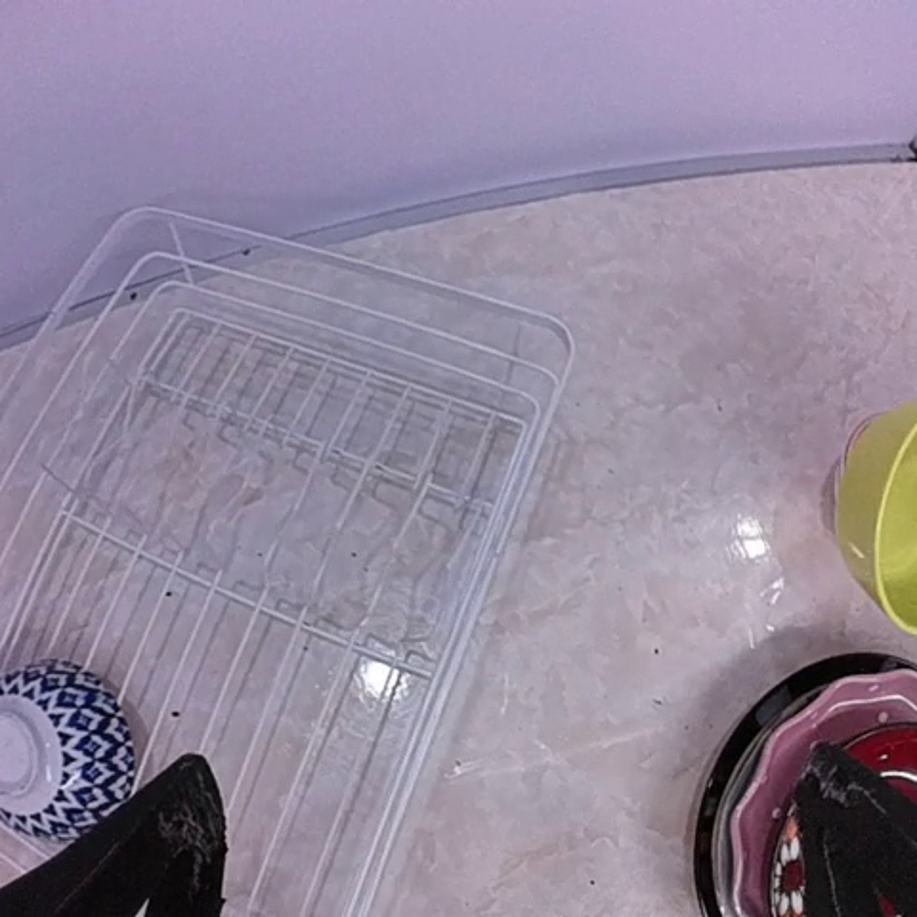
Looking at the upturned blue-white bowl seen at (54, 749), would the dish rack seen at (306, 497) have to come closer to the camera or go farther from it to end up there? closer
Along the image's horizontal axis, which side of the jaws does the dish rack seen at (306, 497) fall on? left
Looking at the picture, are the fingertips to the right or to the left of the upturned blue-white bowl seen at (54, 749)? right
